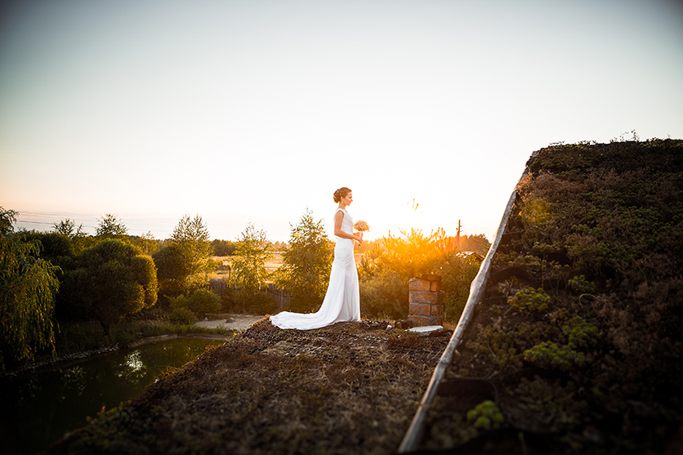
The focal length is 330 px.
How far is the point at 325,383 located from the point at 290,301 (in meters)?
7.20

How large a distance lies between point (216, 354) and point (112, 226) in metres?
10.7

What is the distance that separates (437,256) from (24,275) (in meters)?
7.72

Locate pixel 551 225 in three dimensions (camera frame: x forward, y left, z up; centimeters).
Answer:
(461, -297, 3)

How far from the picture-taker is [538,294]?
11.1ft

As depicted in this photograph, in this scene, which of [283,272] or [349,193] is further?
[283,272]

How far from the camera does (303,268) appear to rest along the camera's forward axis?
412 inches

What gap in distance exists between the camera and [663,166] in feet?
17.7

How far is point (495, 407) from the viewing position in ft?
7.43

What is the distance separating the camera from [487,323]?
11.0 feet

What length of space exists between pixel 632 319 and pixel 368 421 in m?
2.46

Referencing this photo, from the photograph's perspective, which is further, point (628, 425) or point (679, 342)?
point (679, 342)

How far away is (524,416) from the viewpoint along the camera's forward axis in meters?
2.24

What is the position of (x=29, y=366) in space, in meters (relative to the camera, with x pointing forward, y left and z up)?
(5.61, 5.38, -2.40)

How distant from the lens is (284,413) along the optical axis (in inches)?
106

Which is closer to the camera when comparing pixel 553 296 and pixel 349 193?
pixel 553 296

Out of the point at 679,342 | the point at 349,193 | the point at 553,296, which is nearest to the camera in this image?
the point at 679,342

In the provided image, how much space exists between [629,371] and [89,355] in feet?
28.2

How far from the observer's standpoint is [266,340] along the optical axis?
16.3ft

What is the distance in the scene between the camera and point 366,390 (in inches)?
126

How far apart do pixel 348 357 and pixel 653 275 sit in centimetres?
337

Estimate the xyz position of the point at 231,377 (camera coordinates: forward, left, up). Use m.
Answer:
(3.51, 1.19, -1.62)

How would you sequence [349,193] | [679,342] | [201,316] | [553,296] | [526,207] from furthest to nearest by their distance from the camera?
1. [201,316]
2. [349,193]
3. [526,207]
4. [553,296]
5. [679,342]
